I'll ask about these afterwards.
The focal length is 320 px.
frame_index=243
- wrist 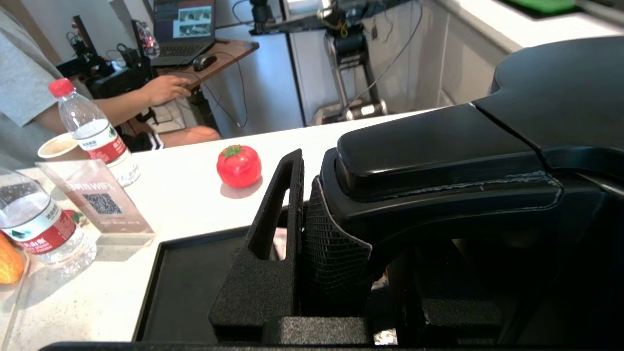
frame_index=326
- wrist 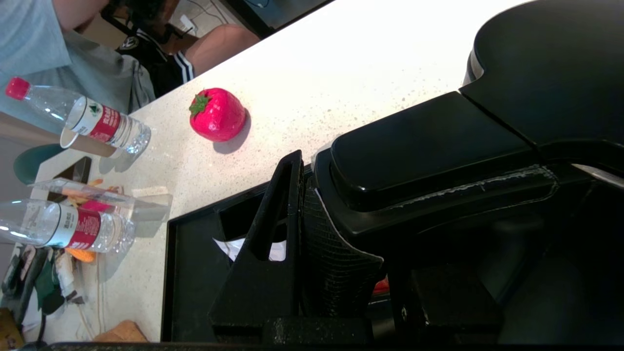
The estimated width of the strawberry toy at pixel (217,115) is 8.1 centimetres.
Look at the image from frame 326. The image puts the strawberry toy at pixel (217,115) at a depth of 42.7 centimetres.
